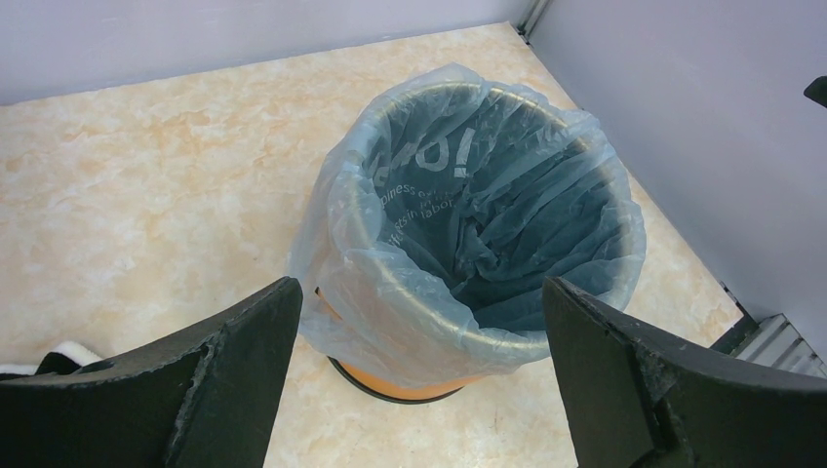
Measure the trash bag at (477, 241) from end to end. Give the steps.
Actual size ≈ 23.2 cm
Opposite edges: (317, 181), (628, 299)
Apparent size = √((628 - 317)² + (299 - 181)²) = 333 px
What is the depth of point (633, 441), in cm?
8.4
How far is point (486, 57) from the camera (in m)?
0.805
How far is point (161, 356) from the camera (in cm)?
7.9
